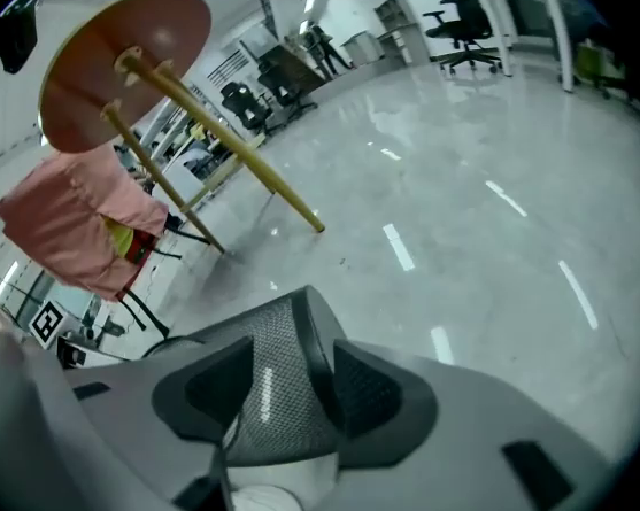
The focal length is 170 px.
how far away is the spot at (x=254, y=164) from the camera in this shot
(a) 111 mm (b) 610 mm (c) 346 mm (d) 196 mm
c
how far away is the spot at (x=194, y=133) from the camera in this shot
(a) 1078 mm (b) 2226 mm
b
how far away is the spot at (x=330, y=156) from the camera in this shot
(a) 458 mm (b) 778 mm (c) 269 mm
b
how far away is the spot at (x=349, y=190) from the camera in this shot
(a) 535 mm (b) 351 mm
a
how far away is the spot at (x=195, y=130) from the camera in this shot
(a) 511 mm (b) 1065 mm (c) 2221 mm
c
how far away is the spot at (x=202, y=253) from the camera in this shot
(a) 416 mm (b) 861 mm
b
